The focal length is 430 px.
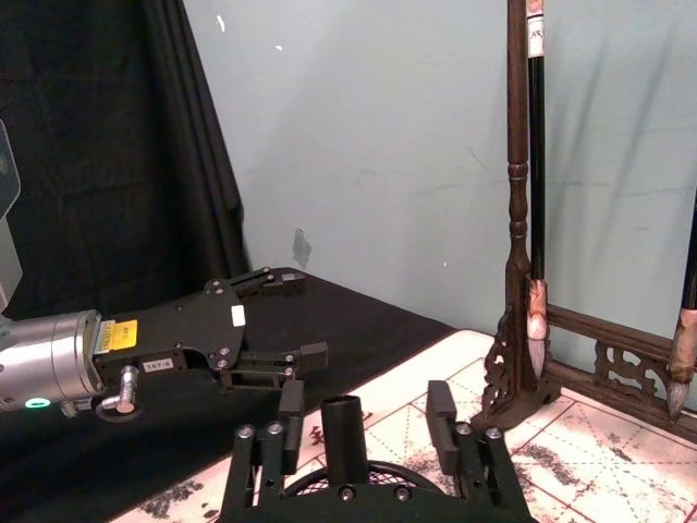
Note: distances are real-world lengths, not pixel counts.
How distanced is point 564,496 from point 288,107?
0.59 meters

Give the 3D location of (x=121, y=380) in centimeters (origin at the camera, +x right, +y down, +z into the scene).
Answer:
(-13.8, 7.3, 26.2)

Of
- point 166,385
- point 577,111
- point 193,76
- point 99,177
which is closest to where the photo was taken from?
point 577,111

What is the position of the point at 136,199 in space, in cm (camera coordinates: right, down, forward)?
(-39.8, -11.7, 81.2)

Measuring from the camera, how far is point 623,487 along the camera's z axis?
271mm

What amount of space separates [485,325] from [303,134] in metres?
0.38

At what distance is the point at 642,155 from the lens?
31.1cm

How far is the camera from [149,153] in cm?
82.1

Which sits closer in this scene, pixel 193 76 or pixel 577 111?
pixel 577 111

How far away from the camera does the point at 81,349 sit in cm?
25.4

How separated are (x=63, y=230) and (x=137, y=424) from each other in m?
0.48

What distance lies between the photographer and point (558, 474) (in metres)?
0.29

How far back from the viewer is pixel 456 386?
39.3 cm

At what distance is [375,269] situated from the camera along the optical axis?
607mm

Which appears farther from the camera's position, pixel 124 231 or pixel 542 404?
pixel 124 231

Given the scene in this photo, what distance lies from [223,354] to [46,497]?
21.9 cm

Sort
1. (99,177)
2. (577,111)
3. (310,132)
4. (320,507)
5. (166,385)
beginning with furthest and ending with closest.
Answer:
1. (99,177)
2. (310,132)
3. (166,385)
4. (577,111)
5. (320,507)

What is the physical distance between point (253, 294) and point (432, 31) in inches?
12.33

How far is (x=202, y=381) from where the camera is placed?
0.46m

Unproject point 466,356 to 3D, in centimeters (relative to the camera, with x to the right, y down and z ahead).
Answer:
(12.3, 9.7, 43.5)

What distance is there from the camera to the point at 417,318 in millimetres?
531

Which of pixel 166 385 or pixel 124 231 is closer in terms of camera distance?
pixel 166 385

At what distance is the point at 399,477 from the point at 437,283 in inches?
13.32
